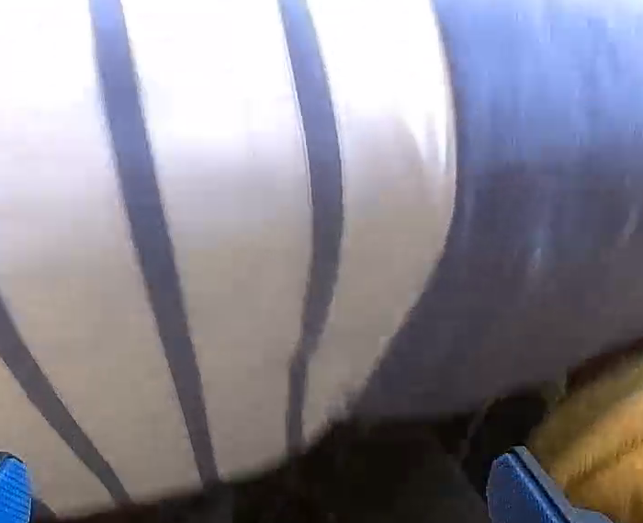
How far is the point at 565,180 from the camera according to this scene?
0.20 metres

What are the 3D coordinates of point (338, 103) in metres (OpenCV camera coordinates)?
(0.005, -0.046, 0.160)

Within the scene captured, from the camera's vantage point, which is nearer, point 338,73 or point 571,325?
point 338,73

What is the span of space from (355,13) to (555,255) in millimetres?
130

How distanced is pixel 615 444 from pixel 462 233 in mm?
296

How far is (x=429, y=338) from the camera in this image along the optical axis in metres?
0.26

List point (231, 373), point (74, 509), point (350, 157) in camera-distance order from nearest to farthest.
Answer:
point (350, 157) → point (231, 373) → point (74, 509)

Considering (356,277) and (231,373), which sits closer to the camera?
(356,277)

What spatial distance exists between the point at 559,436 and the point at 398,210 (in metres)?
0.34

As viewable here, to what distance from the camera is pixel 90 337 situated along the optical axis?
168mm

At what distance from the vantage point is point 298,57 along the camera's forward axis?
0.506 feet

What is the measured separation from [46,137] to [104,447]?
15.4cm

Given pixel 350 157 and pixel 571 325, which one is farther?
pixel 571 325

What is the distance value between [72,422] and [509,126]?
197mm

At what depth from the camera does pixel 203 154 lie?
15.0 centimetres

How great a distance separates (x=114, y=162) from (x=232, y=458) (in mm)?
205

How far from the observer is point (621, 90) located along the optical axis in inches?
8.10

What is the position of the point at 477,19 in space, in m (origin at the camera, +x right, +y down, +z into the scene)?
(0.055, -0.083, 0.178)

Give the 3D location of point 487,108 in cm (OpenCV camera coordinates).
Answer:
(5.6, -5.1, 18.0)

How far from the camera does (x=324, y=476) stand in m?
0.54

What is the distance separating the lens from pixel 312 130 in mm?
159

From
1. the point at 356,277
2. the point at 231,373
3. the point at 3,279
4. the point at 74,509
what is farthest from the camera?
the point at 74,509

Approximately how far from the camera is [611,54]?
205 millimetres
